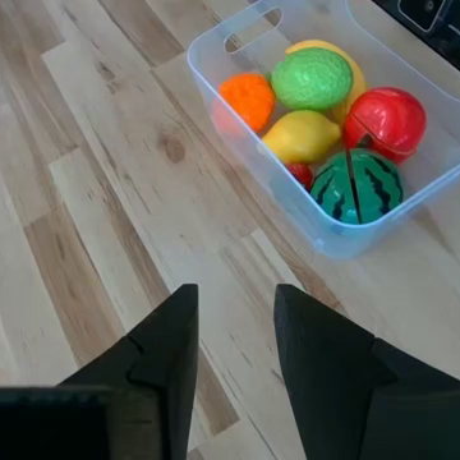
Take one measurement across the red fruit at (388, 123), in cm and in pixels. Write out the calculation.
Physical size ≈ 5.4 cm
Edges: (350, 111), (423, 134)
Size in pixels = √((423 - 350)² + (134 - 111)²) = 77 px
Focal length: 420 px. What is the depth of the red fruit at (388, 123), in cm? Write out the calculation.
Distance from the camera = focal length · physical size / size in pixels = 420 · 5.4 / 77 = 29.5 cm
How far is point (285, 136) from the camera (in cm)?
31.6
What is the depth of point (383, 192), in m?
0.273
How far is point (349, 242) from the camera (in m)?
0.283
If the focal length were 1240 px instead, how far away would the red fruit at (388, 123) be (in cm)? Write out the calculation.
Distance from the camera = focal length · physical size / size in pixels = 1240 · 5.4 / 77 = 87.0 cm
